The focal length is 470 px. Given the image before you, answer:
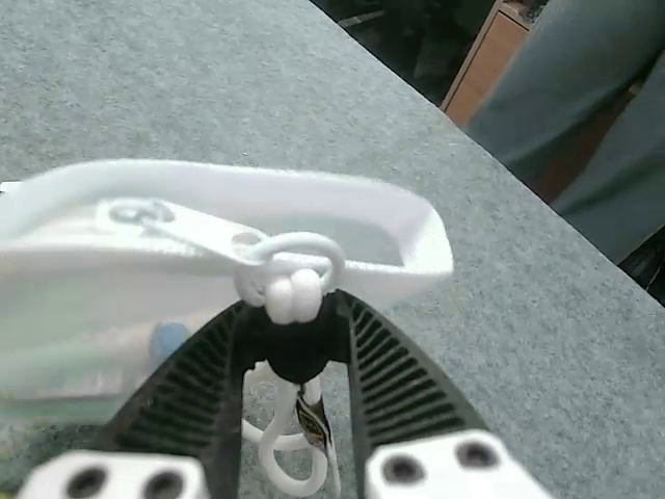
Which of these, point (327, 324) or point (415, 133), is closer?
point (327, 324)

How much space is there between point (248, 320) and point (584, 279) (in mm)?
391

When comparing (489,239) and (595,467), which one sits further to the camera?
(489,239)

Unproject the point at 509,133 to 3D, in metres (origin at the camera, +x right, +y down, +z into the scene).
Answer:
(0.293, -0.178, 0.764)

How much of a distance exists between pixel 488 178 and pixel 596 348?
0.18 metres

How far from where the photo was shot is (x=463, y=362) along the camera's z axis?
1.115ft

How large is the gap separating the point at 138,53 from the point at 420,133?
11.38 inches

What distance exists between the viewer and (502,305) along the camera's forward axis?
0.38 m

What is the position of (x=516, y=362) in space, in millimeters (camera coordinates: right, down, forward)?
(139, 87, 350)

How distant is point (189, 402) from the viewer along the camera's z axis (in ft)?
0.29

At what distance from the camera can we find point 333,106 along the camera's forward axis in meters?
0.48

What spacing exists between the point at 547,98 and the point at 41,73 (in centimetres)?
64.2

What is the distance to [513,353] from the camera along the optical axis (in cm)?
35.4

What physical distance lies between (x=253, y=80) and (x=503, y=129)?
46.2 centimetres

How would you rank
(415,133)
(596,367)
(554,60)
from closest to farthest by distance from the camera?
(596,367), (415,133), (554,60)

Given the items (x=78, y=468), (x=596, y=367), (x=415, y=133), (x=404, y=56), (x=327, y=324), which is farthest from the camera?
(x=404, y=56)

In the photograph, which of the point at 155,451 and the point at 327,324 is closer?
the point at 155,451

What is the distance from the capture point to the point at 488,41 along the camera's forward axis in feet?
3.32

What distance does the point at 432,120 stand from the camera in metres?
0.51

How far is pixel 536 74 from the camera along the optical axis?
68.4cm

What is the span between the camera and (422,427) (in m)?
0.08

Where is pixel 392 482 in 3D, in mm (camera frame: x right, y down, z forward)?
(10, 36, 71)

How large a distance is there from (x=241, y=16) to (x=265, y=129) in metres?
0.19
